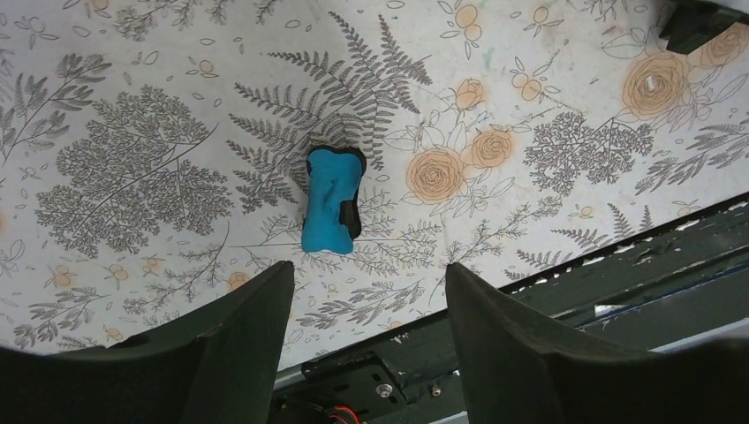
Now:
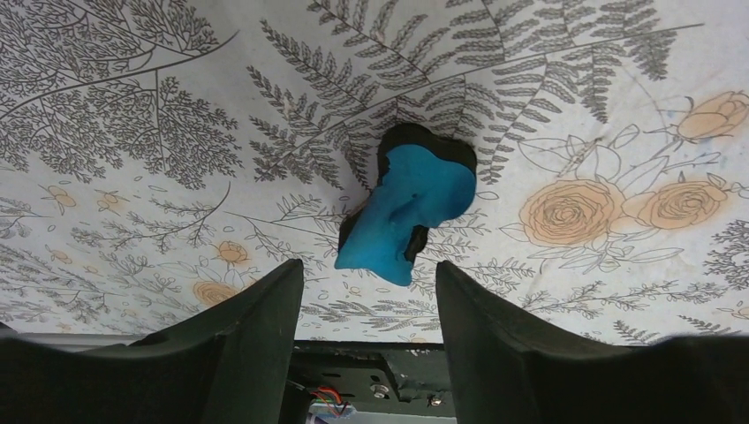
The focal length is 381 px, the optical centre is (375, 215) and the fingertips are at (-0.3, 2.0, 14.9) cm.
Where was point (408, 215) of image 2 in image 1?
[333, 194]
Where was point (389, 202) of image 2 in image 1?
[319, 189]
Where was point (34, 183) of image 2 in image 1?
[100, 266]
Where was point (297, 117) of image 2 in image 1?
[259, 162]
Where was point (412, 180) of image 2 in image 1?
[326, 171]
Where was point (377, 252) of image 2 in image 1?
[326, 231]
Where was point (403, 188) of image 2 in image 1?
[324, 178]
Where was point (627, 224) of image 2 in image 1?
[471, 170]
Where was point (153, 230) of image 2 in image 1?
[182, 281]
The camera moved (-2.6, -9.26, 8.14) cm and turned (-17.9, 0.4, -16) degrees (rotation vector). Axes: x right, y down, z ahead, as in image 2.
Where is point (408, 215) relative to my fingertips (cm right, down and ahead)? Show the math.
In image 1: (333, 194)
Lens distortion: small
Without the rotation = (333, 194) rotated by (17.9, -0.4, 16) degrees = (353, 57)
Disparity in y = 57 − 215 = -158 px
Pixels from centre = 57 − 215 = -158 px
Depth = (focal length × move down − pixels from centre × move ahead) ÷ disparity = (381 × (-9.26) − (-158) × 8.14) ÷ (-158) = (-3528.06 − (-1286.12)) ÷ (-158) = -2241.94 ÷ (-158) = 14.2 cm
Right of the camera = (x − centre x) × depth ÷ focal length = (408 − 375) × 14.2 ÷ 381 = 1.2 cm
Down from the camera = (y − centre y) × depth ÷ focal length = (215 − 215) × 14.2 ÷ 381 = 0.0 cm
Offset = (right, down, depth) − fingertips = (1.2, 0.0, 14.2) − (-0.3, 2.0, 14.9) = (1.5, -2.0, -0.7) cm
Between the fingers? no
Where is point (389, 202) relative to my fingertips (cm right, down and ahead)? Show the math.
In image 1: (319, 189)
Lens distortion: small
Without the rotation = (319, 189) rotated by (17.9, -0.4, 16) degrees = (339, 47)
Disparity in y = 47 − 202 = -155 px
Pixels from centre = 47 − 215 = -168 px
Depth = (focal length × move down − pixels from centre × move ahead) ÷ disparity = (381 × (-9.26) − (-168) × 8.14) ÷ (-155) = (-3528.06 − (-1367.52)) ÷ (-155) = -2160.54 ÷ (-155) = 13.9 cm
Right of the camera = (x − centre x) × depth ÷ focal length = (389 − 375) × 13.9 ÷ 381 = 0.5 cm
Down from the camera = (y − centre y) × depth ÷ focal length = (202 − 215) × 13.9 ÷ 381 = -0.5 cm
Offset = (right, down, depth) − fingertips = (0.5, -0.5, 13.9) − (-0.3, 2.0, 14.9) = (0.8, -2.5, -1.0) cm
Between the fingers? no
